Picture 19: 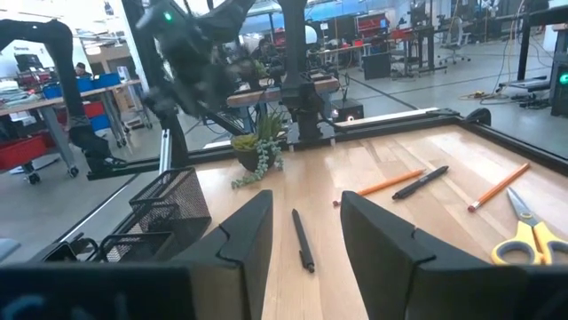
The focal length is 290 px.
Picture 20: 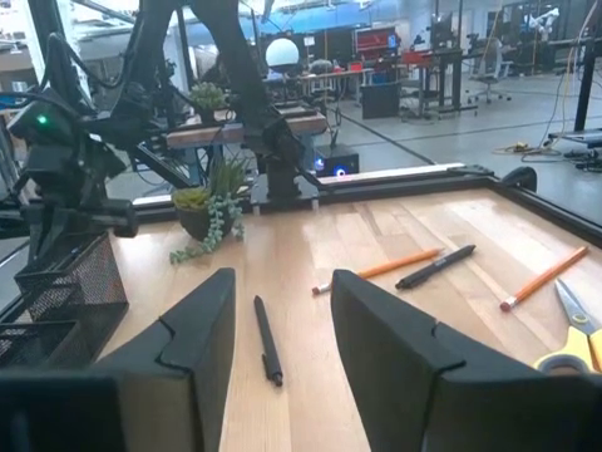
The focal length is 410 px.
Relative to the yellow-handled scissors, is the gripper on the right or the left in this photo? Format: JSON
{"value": "left"}

